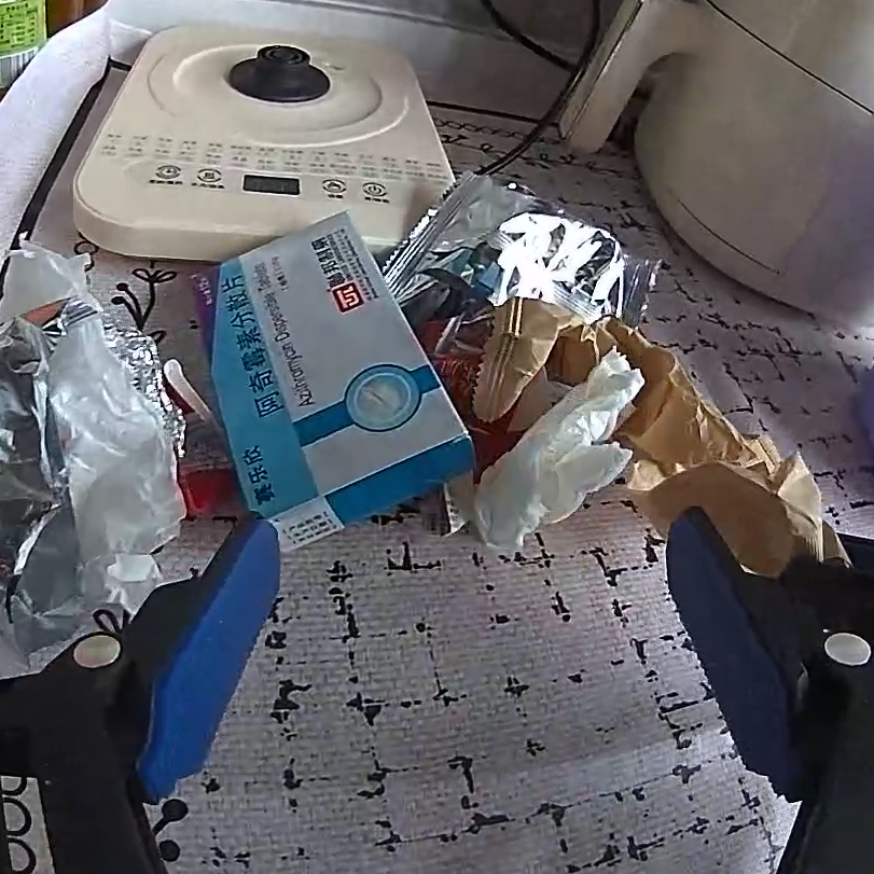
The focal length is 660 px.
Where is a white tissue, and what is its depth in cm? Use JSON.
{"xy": [568, 458], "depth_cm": 17.6}
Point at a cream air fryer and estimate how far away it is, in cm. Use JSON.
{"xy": [856, 44], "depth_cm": 26.2}
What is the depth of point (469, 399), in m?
0.212
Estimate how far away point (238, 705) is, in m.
0.147
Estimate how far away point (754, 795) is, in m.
0.159
